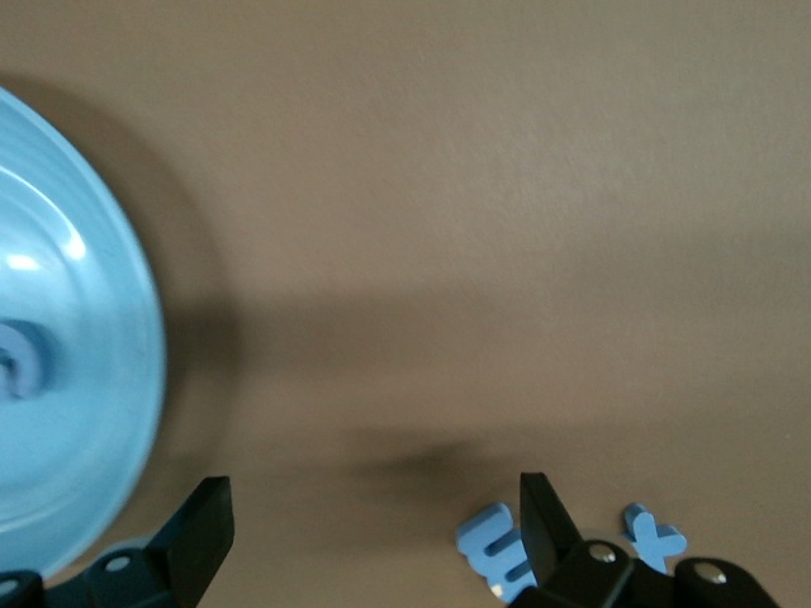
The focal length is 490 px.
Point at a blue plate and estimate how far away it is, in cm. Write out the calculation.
Position in the image: (77, 285)
Opposite edges: (83, 158), (83, 550)
Size in the image = 550 - 158 = 392 px
True size ≈ 13.4 cm
Distance from the camera = focal length * true size / size in the image = 490 * 13.4 / 392 = 16.8 cm
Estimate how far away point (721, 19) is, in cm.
17.3
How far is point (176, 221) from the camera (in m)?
0.185
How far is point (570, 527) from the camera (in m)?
0.116
